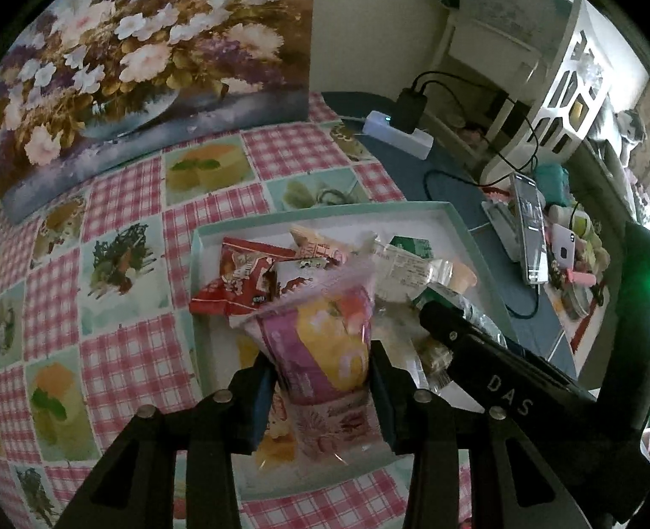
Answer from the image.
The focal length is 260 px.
- camera-to-spot at <329, 62> distance (centimeters): 39.7
- which farther the spot at <402, 342> vs the spot at <378, 389>: spot at <402, 342>
- est. distance the spot at <378, 389> to the spot at <329, 62> (centimeters): 54.2
